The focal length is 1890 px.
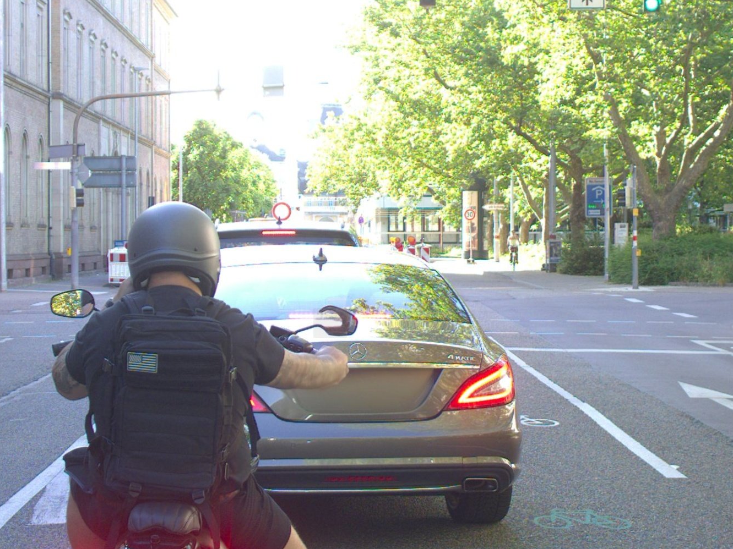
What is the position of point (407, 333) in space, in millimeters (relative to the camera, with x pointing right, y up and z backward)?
(197, -279, -9037)

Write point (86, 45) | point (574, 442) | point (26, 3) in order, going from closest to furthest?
point (574, 442) → point (26, 3) → point (86, 45)

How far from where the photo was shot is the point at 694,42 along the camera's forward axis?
52248 millimetres

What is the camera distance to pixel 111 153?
64603mm

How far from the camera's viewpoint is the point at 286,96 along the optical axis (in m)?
51.9

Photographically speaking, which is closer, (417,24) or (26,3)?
(26,3)

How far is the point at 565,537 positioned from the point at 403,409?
123cm

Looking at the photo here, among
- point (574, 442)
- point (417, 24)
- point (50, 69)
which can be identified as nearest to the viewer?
point (574, 442)

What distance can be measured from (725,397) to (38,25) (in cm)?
4018

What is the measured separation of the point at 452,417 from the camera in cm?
864

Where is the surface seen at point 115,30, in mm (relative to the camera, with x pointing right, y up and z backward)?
(-9460, 9136, -70937)

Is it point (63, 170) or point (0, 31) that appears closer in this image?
point (0, 31)

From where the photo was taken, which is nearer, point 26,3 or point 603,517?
point 603,517

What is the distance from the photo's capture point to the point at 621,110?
5627 cm

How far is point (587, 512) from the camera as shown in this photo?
10.4 meters

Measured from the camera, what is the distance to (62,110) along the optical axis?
195 feet

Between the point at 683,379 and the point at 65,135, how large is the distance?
140ft

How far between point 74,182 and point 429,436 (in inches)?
2084

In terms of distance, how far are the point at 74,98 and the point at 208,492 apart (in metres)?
56.7

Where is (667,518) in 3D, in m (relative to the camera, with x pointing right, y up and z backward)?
(1.63, -1.32, -10.26)

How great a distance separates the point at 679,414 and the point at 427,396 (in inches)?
311

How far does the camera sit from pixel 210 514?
16.2ft

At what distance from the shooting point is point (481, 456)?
28.4 ft
